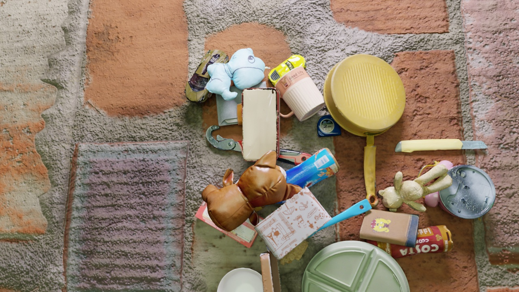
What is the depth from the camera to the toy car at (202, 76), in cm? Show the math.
Edges: (219, 50), (193, 102)
True size parallel to the image plane ~ 14.7 cm
Size in pixels = sqrt((219 - 193)**2 + (102 - 50)**2) = 58 px
Focal length ~ 370 px
Depth = focal length * true size / size in pixels = 370 * 14.7 / 58 = 93.8 cm
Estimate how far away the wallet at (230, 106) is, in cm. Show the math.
Edges: (215, 95), (267, 87)
True size parallel to the image plane ~ 13.1 cm
Size in pixels = sqrt((267 - 215)**2 + (95 - 87)**2) = 53 px
Depth = focal length * true size / size in pixels = 370 * 13.1 / 53 = 91.5 cm
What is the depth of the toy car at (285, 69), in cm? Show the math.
Edges: (268, 79), (304, 58)
True size parallel to the image plane ~ 10.4 cm
Size in pixels = sqrt((304 - 268)**2 + (79 - 58)**2) = 42 px
Depth = focal length * true size / size in pixels = 370 * 10.4 / 42 = 91.6 cm
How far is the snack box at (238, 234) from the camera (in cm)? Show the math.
Edges: (200, 205), (255, 238)
True size parallel to the image plane ~ 15.2 cm
Size in pixels = sqrt((255 - 200)**2 + (238 - 205)**2) = 64 px
Depth = focal length * true size / size in pixels = 370 * 15.2 / 64 = 87.9 cm
